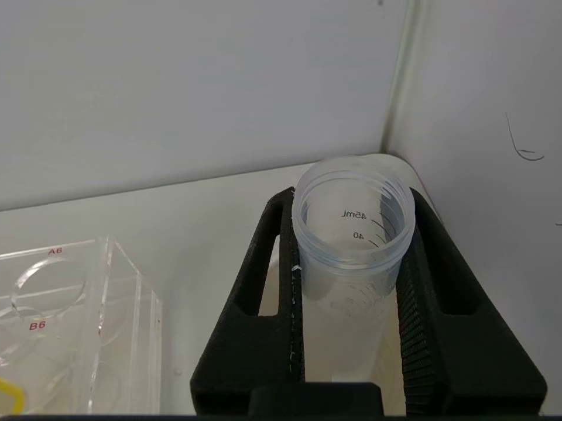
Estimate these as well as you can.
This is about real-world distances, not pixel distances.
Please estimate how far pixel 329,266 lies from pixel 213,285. 165mm.
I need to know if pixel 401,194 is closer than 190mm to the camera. Yep.
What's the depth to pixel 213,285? 250mm.
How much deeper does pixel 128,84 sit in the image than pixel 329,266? 143mm.
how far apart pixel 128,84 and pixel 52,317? 139mm.
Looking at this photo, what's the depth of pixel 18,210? 300mm.
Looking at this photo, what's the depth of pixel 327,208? 122mm.
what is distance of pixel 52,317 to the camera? 201mm.
